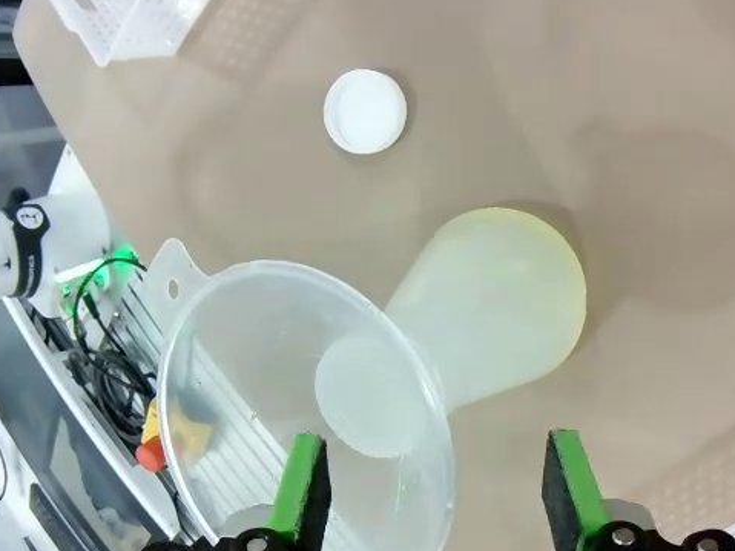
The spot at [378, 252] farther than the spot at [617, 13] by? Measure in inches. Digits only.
4.0
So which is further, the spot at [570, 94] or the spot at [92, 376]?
spot at [92, 376]
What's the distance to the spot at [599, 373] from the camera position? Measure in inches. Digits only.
12.0
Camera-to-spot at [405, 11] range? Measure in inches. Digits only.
12.6
